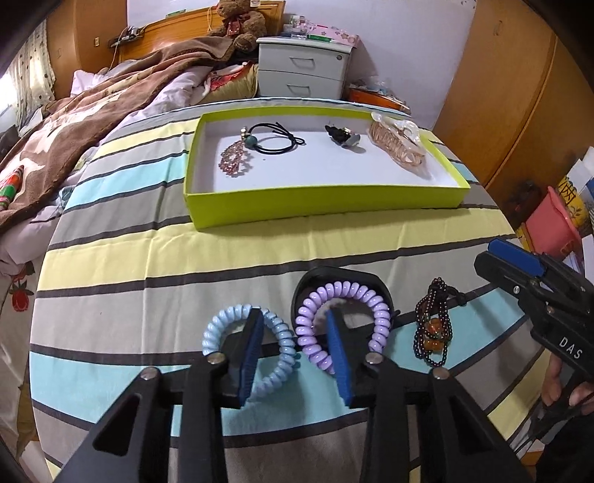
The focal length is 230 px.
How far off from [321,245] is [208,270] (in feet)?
0.264

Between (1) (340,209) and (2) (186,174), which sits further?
(1) (340,209)

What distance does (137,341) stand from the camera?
11.1 cm

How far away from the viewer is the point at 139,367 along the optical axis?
0.337 ft

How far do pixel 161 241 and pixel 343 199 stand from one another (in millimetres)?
141

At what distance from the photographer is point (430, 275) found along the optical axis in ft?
0.525

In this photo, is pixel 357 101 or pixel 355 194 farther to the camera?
pixel 357 101

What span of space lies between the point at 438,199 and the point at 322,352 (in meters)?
0.185

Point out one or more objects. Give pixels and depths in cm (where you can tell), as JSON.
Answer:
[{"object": "small dark clip", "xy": [341, 136], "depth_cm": 22.8}, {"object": "black cord tie", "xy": [276, 139]}, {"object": "striped cloth", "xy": [148, 260], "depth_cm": 14.2}]

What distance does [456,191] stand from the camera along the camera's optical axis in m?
0.184

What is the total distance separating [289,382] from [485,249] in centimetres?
23.7

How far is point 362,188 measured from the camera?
157 millimetres

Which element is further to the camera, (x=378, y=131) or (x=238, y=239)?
(x=378, y=131)

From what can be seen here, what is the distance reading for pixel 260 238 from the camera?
6.35 inches

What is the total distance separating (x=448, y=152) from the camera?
29.7 centimetres

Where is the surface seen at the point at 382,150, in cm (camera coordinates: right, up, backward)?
(11.2, 13.3, -25.1)

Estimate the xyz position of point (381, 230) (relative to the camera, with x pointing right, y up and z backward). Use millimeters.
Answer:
(72, 21, -178)

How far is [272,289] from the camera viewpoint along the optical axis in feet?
0.468
